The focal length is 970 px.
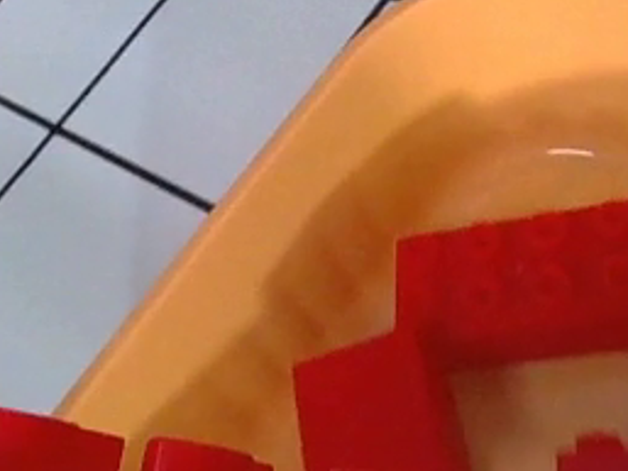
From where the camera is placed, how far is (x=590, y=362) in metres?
0.243

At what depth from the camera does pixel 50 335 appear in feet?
1.057

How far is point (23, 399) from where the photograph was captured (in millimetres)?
312

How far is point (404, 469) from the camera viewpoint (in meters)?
0.213

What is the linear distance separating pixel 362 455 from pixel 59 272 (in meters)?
0.160

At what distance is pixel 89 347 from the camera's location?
313mm

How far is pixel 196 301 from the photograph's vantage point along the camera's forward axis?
230mm

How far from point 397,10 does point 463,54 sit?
2.3 cm

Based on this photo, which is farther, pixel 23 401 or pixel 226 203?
pixel 23 401

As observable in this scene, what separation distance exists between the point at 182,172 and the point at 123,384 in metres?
0.130

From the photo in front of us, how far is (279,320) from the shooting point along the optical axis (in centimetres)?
25.3

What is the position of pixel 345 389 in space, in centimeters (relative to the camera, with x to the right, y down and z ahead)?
(0.7, 3.6, 22.9)

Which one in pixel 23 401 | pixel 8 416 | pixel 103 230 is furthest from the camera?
pixel 103 230

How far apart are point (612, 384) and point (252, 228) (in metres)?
0.094

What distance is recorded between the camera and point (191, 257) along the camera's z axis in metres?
0.226

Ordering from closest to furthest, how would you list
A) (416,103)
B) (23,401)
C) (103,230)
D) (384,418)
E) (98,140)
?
(384,418) < (416,103) < (23,401) < (103,230) < (98,140)

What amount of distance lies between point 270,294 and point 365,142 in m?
0.046

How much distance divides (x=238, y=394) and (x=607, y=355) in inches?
3.64

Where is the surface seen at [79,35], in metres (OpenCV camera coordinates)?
(-0.101, -0.086, 0.408)

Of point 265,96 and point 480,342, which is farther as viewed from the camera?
point 265,96

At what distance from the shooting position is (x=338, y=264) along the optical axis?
0.860 ft

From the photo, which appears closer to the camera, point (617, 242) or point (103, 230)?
point (617, 242)

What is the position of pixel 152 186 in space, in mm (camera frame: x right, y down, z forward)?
(-58, -17, 342)
